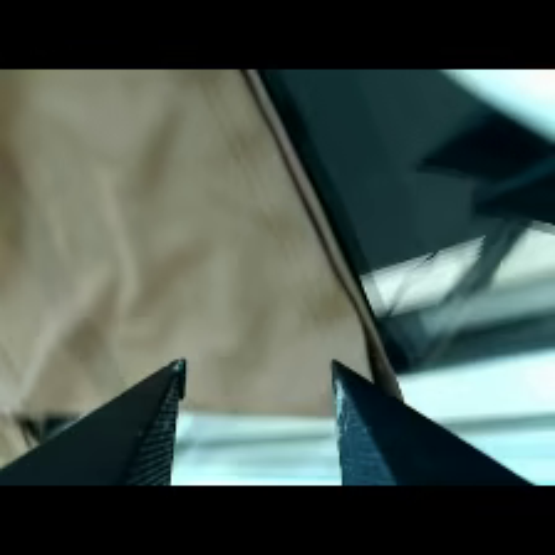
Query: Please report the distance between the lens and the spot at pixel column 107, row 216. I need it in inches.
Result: About 11.2 inches
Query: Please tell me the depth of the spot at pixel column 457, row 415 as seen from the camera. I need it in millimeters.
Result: About 223 millimeters
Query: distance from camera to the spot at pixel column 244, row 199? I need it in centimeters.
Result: About 23.1 centimeters
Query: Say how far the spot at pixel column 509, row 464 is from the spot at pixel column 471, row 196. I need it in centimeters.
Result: About 10.8 centimeters
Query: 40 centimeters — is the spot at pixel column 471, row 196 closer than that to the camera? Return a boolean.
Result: True
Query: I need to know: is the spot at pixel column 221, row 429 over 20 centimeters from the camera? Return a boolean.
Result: True
